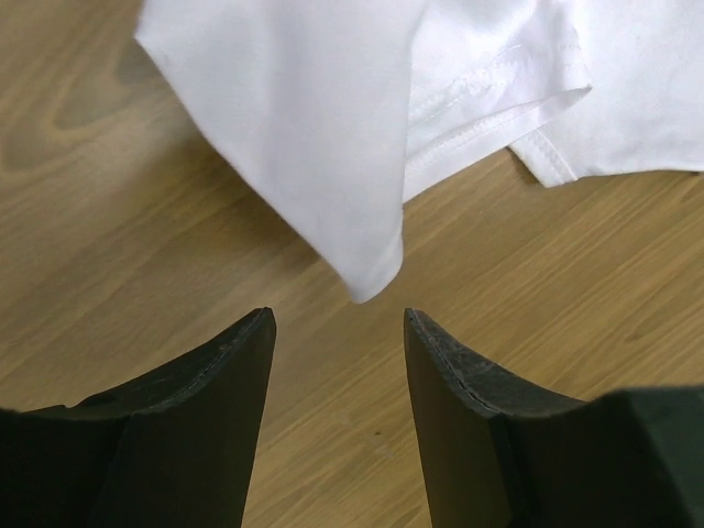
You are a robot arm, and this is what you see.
**Question:** Is the white cloth at x=343, y=105 beyond where the jaws end up after a 0.03 m advance along their pointing direction?
(A) Yes (B) No
**Answer:** (A)

